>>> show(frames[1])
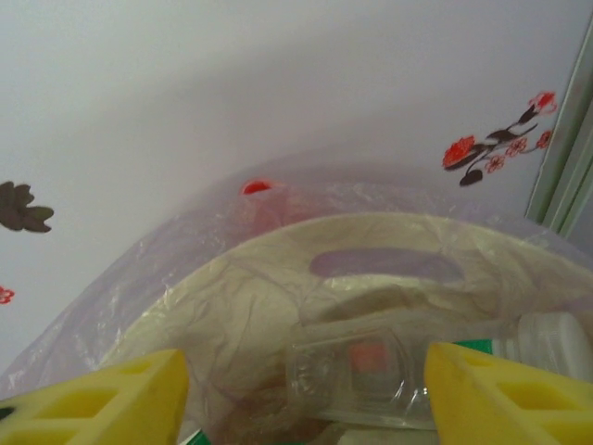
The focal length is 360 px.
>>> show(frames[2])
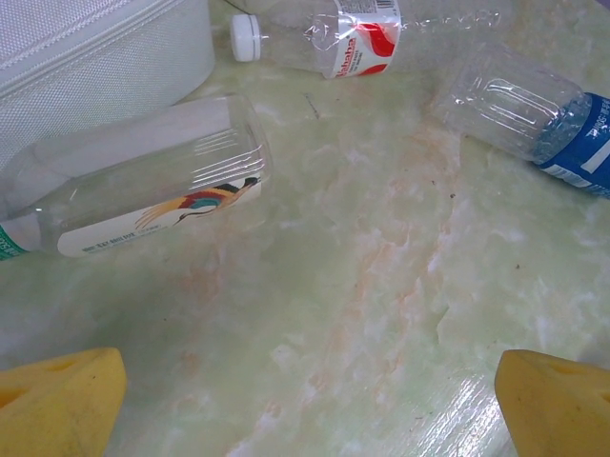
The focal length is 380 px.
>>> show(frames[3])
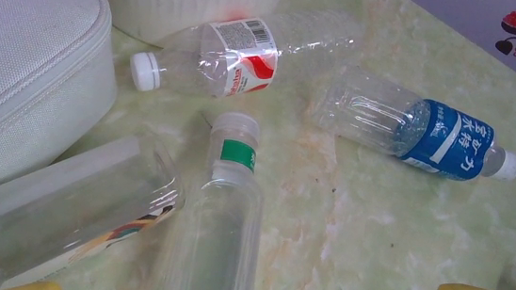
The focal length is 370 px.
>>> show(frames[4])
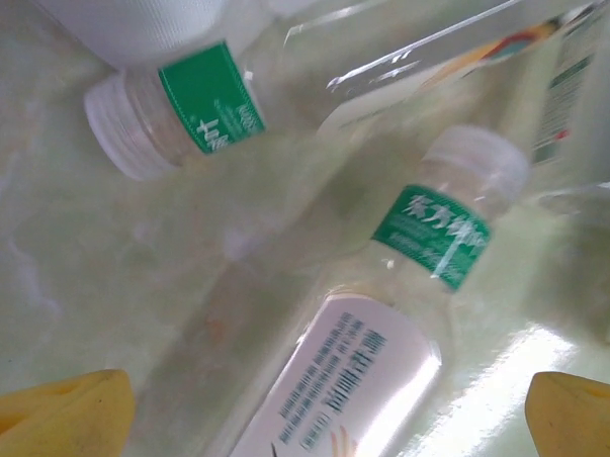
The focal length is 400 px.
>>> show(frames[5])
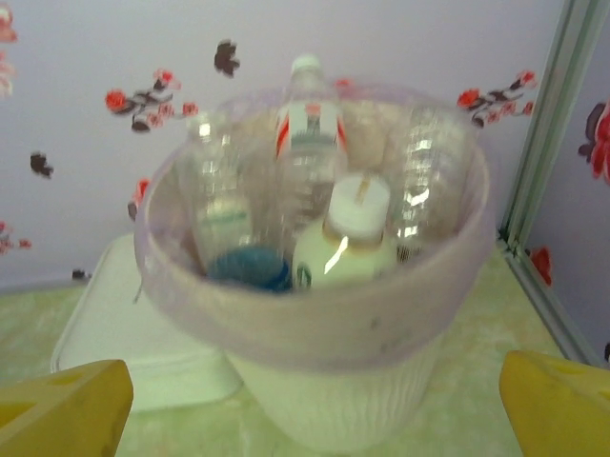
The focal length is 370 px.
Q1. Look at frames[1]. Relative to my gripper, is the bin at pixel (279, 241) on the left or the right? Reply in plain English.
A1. Left, I think.

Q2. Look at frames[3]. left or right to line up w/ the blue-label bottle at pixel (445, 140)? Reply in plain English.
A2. right

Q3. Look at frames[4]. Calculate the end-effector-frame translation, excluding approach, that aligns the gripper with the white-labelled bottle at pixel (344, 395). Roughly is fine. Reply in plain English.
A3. Shift 1 centimeter to the right and 3 centimeters down.

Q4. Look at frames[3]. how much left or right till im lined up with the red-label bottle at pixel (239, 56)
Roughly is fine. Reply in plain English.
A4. Roughly 1 centimeter to the left.

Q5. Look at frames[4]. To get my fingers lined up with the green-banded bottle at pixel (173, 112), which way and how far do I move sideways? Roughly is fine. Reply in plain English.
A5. Should be 6 centimeters to the left.

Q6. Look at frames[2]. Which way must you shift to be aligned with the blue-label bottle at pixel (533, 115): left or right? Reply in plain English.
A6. I'd say right.

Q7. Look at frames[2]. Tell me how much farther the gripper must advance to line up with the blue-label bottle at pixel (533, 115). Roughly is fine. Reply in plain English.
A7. The blue-label bottle at pixel (533, 115): 22 centimeters.

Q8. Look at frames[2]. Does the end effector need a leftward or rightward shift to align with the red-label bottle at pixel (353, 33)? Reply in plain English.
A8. Right, that's it.

